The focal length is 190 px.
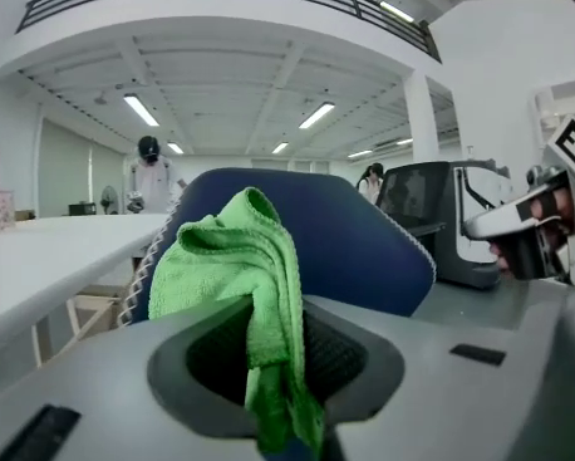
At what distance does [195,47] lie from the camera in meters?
1.483

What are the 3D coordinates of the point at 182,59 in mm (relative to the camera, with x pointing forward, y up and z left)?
(1639, 2191, 1318)

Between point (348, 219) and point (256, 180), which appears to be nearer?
point (256, 180)

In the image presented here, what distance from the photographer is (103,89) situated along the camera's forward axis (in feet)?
5.549

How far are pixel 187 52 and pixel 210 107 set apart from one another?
158.3 cm

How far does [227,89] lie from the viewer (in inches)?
100.63

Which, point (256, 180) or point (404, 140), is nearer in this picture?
point (256, 180)

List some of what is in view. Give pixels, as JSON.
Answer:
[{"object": "cloth", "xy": [239, 261]}]

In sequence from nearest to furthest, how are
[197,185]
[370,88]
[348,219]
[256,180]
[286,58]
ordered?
[197,185], [256,180], [348,219], [286,58], [370,88]

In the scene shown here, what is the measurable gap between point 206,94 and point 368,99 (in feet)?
10.060

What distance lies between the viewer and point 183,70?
6.149ft

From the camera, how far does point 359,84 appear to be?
2582 millimetres

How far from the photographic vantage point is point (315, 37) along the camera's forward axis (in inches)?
51.92

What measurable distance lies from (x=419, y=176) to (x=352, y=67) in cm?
228.9

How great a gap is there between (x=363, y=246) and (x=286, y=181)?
138 millimetres

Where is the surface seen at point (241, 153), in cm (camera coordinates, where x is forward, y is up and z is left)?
(549.3, 239.4, 141.4)

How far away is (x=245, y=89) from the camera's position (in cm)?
261.8

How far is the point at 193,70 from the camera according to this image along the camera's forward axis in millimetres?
1920
